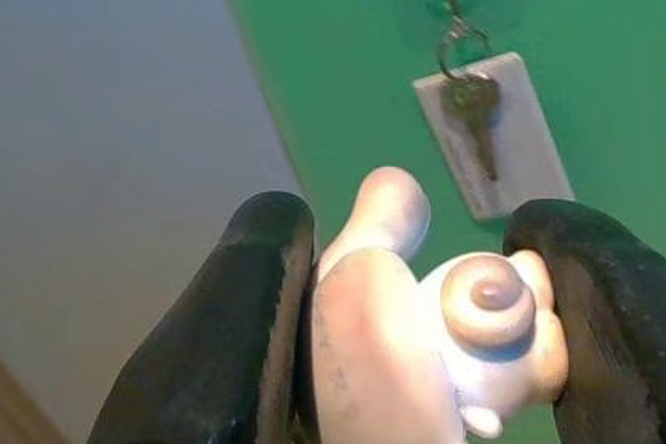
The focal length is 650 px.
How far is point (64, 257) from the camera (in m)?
0.396
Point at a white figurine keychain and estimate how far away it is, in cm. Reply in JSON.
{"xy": [436, 358], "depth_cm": 7.6}
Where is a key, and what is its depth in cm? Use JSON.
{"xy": [471, 95], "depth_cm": 27.5}
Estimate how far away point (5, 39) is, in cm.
32.1
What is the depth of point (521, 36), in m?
0.270
